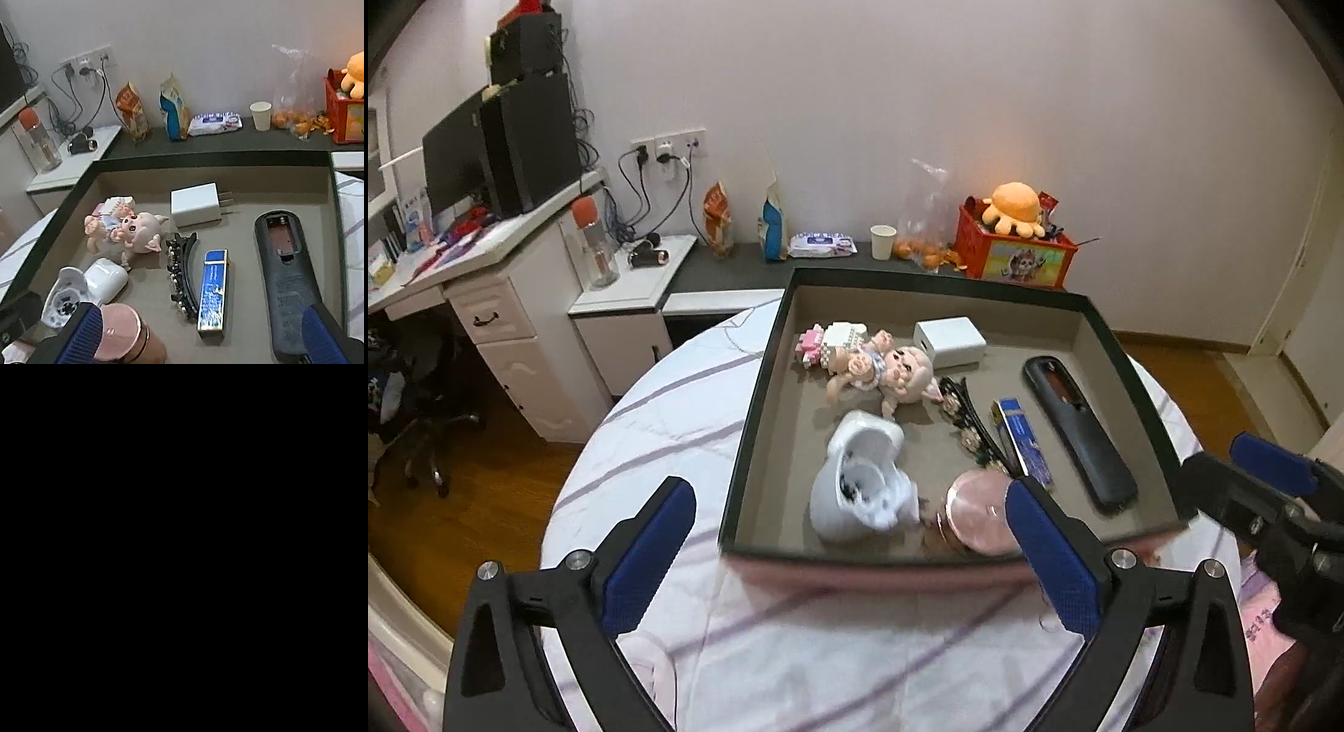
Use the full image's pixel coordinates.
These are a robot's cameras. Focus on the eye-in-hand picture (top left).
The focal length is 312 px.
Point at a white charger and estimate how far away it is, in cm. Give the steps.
Pixel: (199, 207)
Edge pixels: (171, 211), (218, 201)
Size in pixels = sqrt((218 - 171)^2 + (211 - 201)^2) = 48 px
Real size: about 5.0 cm
Depth = focal length * real size / size in pixels = 312 * 5.0 / 48 = 32.5 cm
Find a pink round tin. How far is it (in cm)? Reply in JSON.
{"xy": [126, 338], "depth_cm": 19.3}
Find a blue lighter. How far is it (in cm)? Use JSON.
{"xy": [214, 295], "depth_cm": 24.6}
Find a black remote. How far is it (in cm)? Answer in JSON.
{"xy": [290, 285], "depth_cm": 23.9}
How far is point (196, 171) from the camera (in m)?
0.342
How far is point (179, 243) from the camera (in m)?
0.297
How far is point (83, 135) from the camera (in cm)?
117.3
